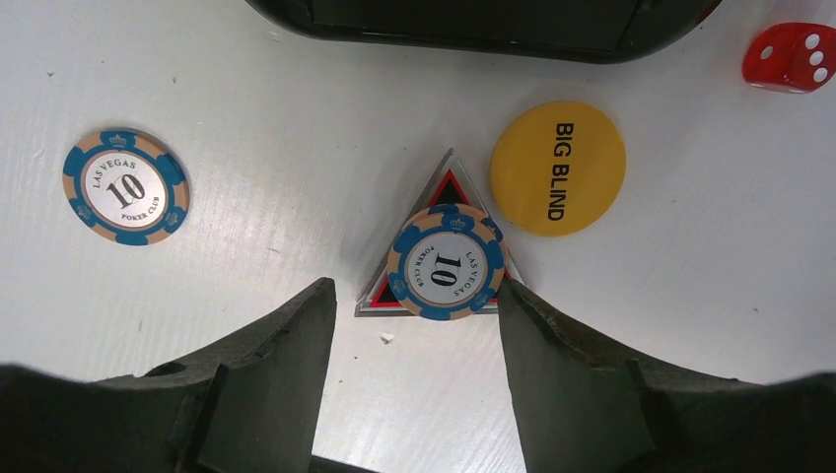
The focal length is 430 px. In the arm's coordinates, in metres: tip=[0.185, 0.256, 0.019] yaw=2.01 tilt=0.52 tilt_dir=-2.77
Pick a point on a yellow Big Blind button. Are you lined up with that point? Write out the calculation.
Yellow Big Blind button: pixel (558, 162)
Going straight down, the gripper lands at: (417, 284)
Gap right in the image ≈ 0.049 m
Gap up in the image ≈ 0.041 m
Image right, in the arm's axes = (cos(yaw), sin(yaw)) = (cos(2.01), sin(2.01)) = (-0.425, 0.905)
Image up, in the arm's axes = (-sin(yaw), cos(yaw)) = (-0.905, -0.425)
Move = gap right * image right + gap up * image up = 0.049 * (-0.425, 0.905) + 0.041 * (-0.905, -0.425) = (-0.058, 0.027) m
Goal = tip + move = (0.185, 0.256) + (-0.058, 0.027) = (0.127, 0.283) m
Length of the move = sqrt((-0.058)^2 + 0.027^2) = 0.064 m
Lined up (within 0.02 m)? 0.064 >= 0.02, so no
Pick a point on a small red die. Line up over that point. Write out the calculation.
Small red die: pixel (791, 54)
Going straight down, the gripper lands at: (417, 284)
Gap right in the image ≈ 0.113 m
Gap up in the image ≈ 0.075 m
Image right, in the arm's axes = (cos(yaw), sin(yaw)) = (cos(2.01), sin(2.01)) = (-0.425, 0.905)
Image up, in the arm's axes = (-sin(yaw), cos(yaw)) = (-0.905, -0.425)
Move = gap right * image right + gap up * image up = 0.113 * (-0.425, 0.905) + 0.075 * (-0.905, -0.425) = (-0.116, 0.070) m
Goal = tip + move = (0.185, 0.256) + (-0.116, 0.070) = (0.069, 0.326) m
Length of the move = sqrt((-0.116)^2 + 0.070^2) = 0.135 m
Already lined up (within 0.02 m)? 0.135 >= 0.02, so no
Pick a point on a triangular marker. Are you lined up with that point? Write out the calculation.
Triangular marker: pixel (448, 189)
Going straight down, the gripper lands at: (417, 284)
Gap right in the image ≈ 0.011 m
Gap up in the image ≈ 0.032 m
Image right, in the arm's axes = (cos(yaw), sin(yaw)) = (cos(2.01), sin(2.01)) = (-0.425, 0.905)
Image up, in the arm's axes = (-sin(yaw), cos(yaw)) = (-0.905, -0.425)
Move = gap right * image right + gap up * image up = 0.011 * (-0.425, 0.905) + 0.032 * (-0.905, -0.425) = (-0.034, -0.004) m
Goal = tip + move = (0.185, 0.256) + (-0.034, -0.004) = (0.151, 0.252) m
Length of the move = sqrt((-0.034)^2 + (-0.004)^2) = 0.034 m
Lined up (within 0.02 m)? 0.034 >= 0.02, so no
